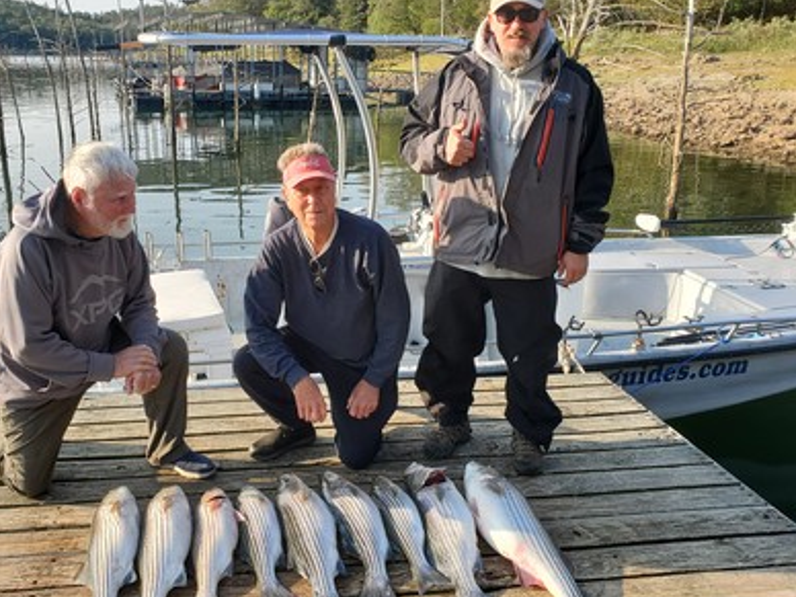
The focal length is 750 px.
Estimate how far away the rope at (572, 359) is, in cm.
558.4
